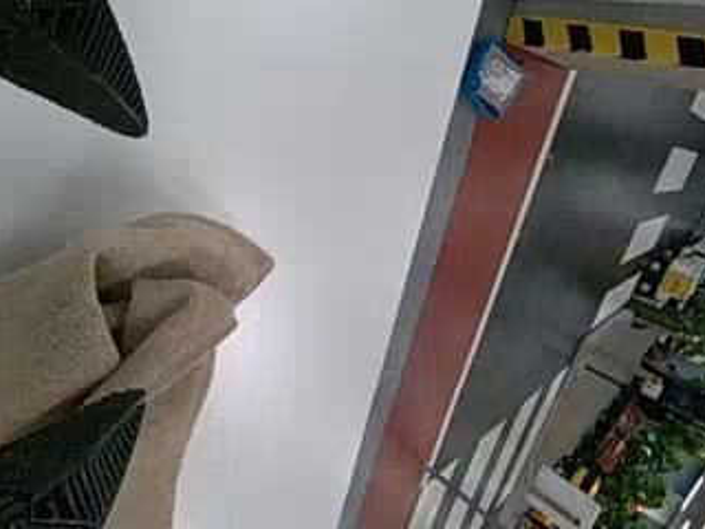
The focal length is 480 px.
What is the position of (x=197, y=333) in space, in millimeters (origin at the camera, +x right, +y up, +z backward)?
(-95, -42, -289)

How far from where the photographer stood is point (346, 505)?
2.83 meters

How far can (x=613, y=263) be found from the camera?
570.3 cm

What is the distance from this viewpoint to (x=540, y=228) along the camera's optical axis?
3.37 metres

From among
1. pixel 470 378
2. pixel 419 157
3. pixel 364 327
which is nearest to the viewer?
pixel 419 157

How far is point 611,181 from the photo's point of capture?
13.754ft

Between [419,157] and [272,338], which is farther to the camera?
[419,157]

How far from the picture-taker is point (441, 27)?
1.450 ft

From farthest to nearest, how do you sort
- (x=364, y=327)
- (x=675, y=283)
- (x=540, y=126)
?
(x=675, y=283) → (x=540, y=126) → (x=364, y=327)

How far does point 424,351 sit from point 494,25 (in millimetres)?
1674

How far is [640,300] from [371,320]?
28.359 feet

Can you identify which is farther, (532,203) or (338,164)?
(532,203)

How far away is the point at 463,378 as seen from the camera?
11.165 ft

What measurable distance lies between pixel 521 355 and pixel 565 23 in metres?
3.09

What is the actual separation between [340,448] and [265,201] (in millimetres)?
397

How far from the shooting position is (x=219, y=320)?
30.7 centimetres

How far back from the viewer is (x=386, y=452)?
9.629ft

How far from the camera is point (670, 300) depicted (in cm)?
782.3

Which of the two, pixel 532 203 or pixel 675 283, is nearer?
pixel 532 203

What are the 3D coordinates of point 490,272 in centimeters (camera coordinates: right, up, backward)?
(84.7, -4.7, -296.5)

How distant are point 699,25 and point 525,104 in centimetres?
89.3

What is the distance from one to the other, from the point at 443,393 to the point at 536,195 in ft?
4.71

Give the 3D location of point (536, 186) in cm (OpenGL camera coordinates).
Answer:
(114.4, 48.8, -299.5)
